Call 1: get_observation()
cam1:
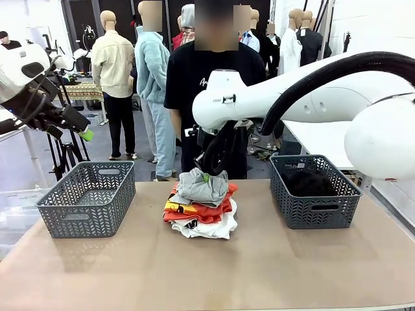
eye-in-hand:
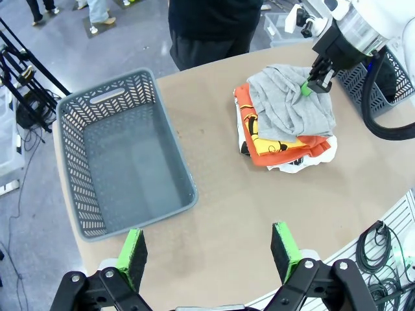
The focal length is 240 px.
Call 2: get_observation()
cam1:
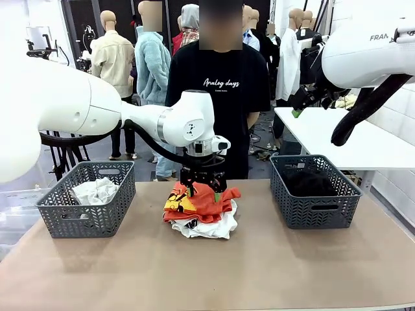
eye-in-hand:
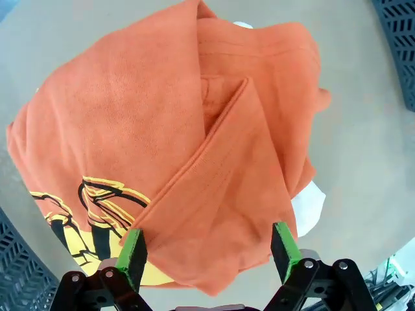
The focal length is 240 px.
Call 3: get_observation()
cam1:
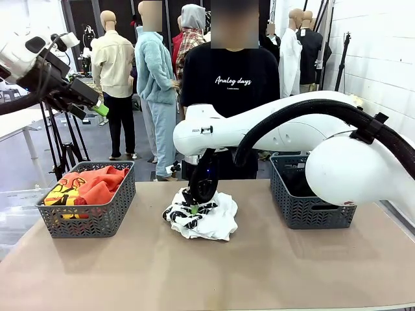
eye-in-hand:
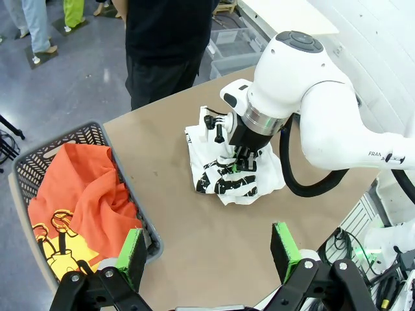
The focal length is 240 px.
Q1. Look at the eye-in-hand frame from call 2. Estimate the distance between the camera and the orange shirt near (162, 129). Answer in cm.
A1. About 11.7 cm.

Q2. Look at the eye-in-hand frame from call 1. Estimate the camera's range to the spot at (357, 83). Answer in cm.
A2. 55.8 cm, roughly.

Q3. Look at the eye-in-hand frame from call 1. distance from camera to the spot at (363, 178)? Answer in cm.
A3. Depth: 53.8 cm.

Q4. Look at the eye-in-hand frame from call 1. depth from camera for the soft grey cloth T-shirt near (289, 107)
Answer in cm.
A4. 44.6 cm, roughly.

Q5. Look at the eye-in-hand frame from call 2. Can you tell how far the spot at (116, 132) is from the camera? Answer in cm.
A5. Its depth is about 11.6 cm.

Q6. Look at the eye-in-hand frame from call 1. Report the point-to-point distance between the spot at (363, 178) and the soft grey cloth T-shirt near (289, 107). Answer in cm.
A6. About 32.0 cm apart.

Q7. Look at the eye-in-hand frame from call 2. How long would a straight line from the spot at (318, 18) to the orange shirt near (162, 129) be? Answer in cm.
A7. It's about 19.3 cm.

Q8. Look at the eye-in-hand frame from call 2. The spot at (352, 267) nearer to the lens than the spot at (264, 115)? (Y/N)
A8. Y

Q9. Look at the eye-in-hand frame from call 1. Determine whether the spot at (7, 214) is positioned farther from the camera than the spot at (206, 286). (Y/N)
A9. Y

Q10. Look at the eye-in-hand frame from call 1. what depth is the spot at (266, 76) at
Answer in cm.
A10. The depth is 46.6 cm.

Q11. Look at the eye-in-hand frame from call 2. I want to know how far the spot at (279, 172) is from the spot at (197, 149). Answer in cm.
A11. Approximately 5.2 cm.

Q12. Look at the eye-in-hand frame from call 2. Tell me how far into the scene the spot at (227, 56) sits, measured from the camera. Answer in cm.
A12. Looks like 11.9 cm.

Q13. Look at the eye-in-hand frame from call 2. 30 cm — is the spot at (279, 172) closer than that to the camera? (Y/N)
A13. Y

